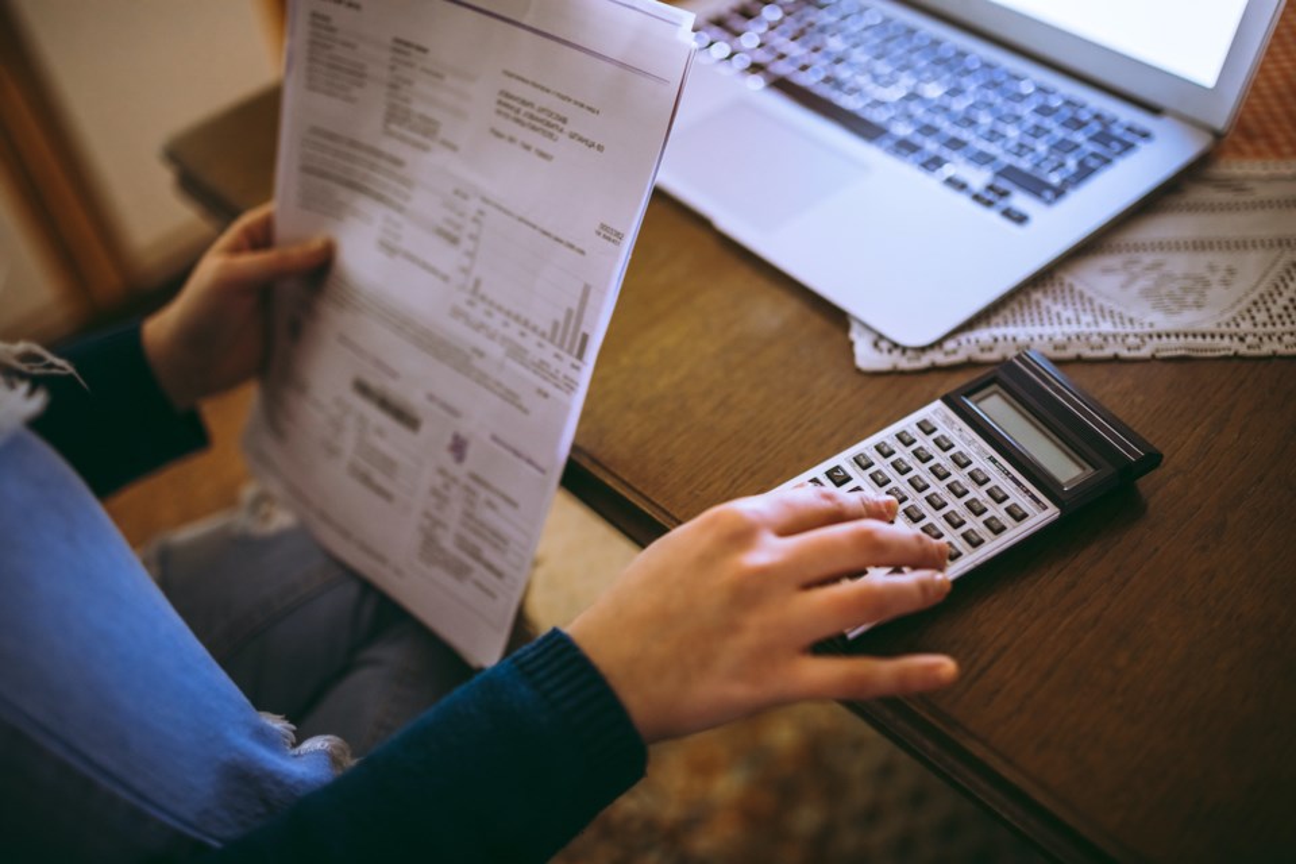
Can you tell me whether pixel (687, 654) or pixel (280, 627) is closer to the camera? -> pixel (687, 654)
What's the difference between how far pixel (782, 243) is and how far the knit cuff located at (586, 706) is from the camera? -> around 158 mm
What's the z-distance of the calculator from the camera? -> around 506 mm
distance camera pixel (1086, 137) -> around 633 mm
